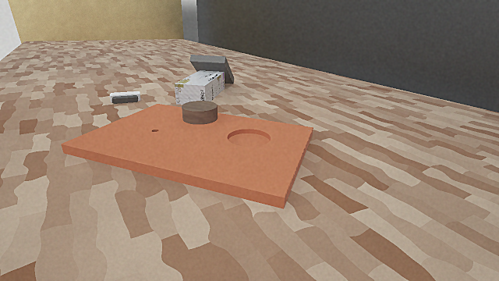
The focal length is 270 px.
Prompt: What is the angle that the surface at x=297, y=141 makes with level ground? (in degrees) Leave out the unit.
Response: 0

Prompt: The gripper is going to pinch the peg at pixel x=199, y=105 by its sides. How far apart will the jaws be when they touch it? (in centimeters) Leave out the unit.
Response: 3.9

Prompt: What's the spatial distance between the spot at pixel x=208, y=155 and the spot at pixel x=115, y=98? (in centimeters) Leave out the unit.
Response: 21.6

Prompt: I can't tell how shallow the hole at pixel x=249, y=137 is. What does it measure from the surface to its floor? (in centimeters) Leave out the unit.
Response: 0.5

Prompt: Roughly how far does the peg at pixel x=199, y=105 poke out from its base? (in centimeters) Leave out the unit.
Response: 1.5

